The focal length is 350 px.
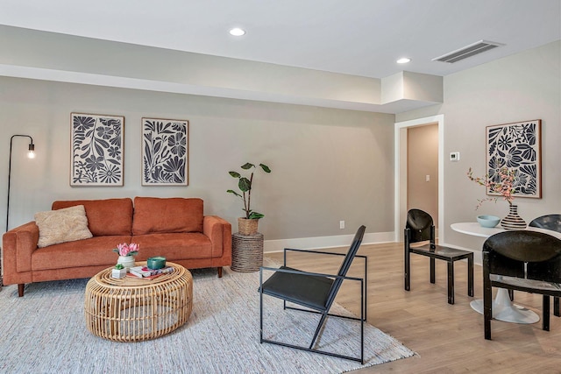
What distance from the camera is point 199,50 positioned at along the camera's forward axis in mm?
3939

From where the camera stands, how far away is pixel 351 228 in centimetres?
568

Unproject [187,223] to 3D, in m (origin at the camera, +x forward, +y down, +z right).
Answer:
(4.16, 0.44, -1.11)

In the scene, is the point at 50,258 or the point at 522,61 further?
the point at 522,61

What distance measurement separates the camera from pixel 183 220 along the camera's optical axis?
4.15 m

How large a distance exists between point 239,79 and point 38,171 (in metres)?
2.63

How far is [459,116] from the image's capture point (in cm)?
477

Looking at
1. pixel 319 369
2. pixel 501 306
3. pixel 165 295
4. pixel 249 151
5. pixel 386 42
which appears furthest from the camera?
pixel 249 151

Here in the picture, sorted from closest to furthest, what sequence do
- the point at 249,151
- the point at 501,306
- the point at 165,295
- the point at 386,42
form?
the point at 165,295 < the point at 501,306 < the point at 386,42 < the point at 249,151

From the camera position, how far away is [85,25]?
130 inches

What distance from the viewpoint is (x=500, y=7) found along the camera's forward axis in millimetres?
2924

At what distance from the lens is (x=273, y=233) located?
5.16m

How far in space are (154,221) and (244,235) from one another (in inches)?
41.8

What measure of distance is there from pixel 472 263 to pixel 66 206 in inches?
168

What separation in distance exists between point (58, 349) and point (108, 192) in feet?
7.97

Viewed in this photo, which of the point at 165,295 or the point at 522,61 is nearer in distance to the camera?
the point at 165,295

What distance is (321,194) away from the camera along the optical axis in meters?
5.45

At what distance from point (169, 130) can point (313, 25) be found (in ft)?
7.61

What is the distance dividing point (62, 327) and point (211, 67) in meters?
3.07

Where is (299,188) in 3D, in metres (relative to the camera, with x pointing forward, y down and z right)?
(5.31, 0.03, 0.29)

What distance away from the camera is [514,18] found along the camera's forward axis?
3129mm

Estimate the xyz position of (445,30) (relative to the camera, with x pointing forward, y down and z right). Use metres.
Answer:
(3.36, -1.51, 1.59)

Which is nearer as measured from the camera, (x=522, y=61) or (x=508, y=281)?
(x=508, y=281)
